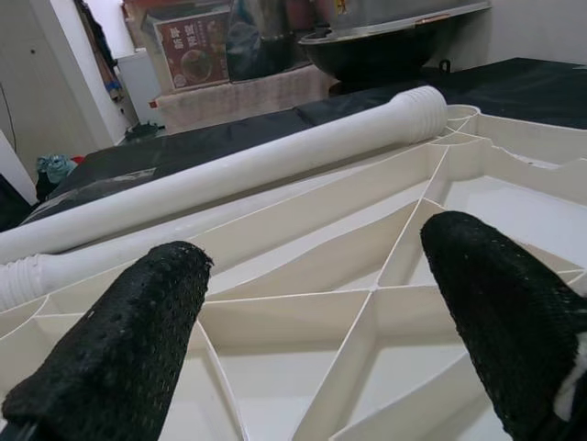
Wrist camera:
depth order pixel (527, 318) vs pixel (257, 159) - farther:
pixel (257, 159)
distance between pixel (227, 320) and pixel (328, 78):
0.965 meters
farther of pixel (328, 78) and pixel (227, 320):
pixel (328, 78)
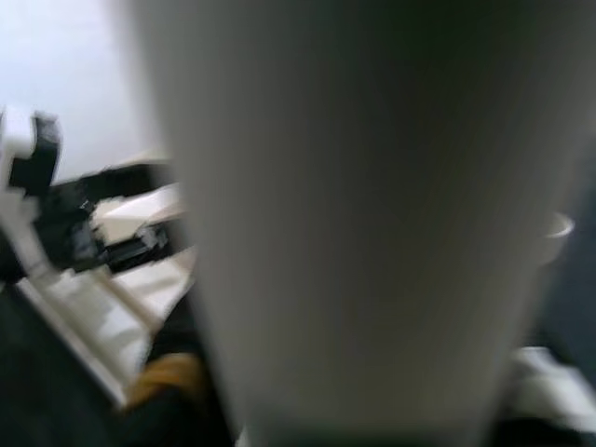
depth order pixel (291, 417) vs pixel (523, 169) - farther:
pixel (291, 417)
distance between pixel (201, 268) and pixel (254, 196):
0.021 meters
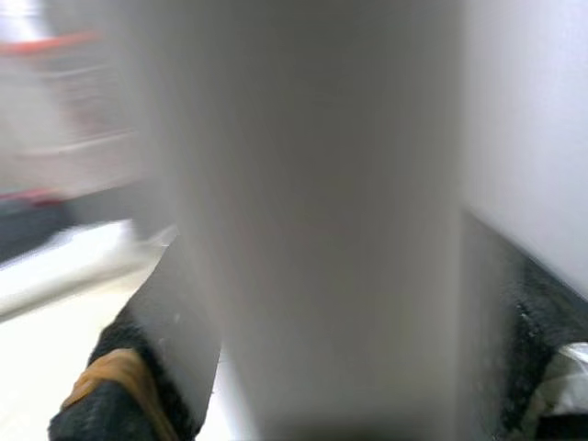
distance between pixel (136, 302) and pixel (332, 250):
0.042 meters
